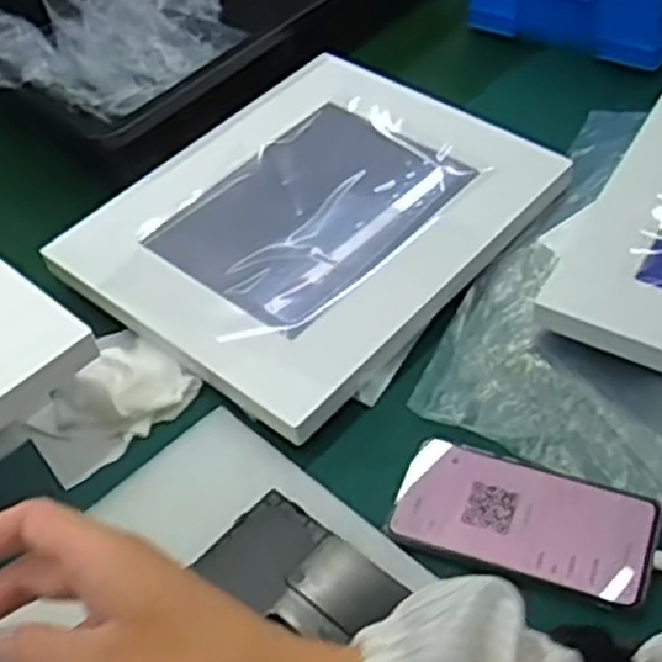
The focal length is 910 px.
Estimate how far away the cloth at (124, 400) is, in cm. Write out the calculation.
Edges: (38, 451), (173, 357)
True size parallel to the image plane ~ 10.4 cm
Apparent size = sqrt((173 - 38)**2 + (451 - 357)**2) = 165 px
Distance from the camera = focal length * true size / apparent size = 910 * 10.4 / 165 = 57.4 cm
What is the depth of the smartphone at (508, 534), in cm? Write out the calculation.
Edges: (400, 486), (653, 562)
True size parallel to the image plane ~ 15.2 cm
Apparent size = sqrt((653 - 400)**2 + (562 - 486)**2) = 264 px
Distance from the camera = focal length * true size / apparent size = 910 * 15.2 / 264 = 52.4 cm
